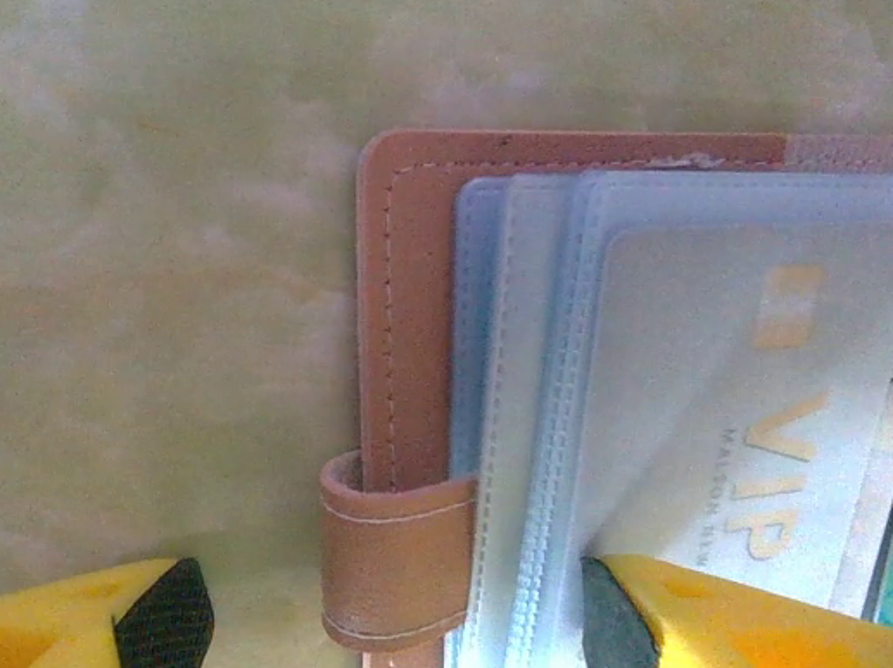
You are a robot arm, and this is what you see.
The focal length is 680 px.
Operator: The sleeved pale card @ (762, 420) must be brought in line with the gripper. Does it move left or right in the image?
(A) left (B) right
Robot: (A) left
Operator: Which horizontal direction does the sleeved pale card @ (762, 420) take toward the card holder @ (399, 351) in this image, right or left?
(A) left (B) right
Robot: (A) left
